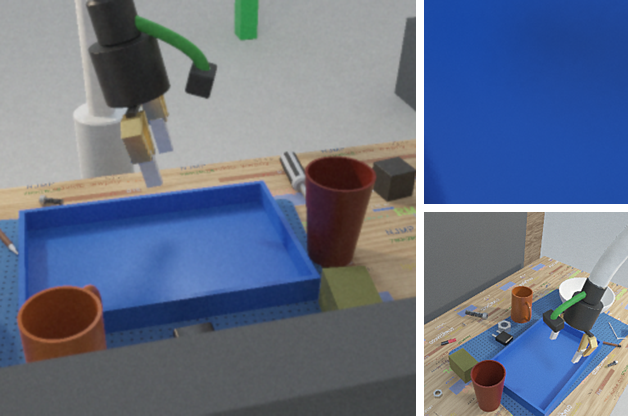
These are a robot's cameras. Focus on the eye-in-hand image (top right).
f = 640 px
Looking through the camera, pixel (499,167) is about 8.1 inches away.
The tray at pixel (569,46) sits 7.7 inches from the camera.
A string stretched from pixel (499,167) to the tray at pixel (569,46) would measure 1.8 inches.
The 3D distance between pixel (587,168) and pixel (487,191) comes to 1.3 inches.
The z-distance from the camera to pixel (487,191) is 8.1 inches.
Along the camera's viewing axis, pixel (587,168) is 8.2 inches out.
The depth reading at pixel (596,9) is 7.6 inches.
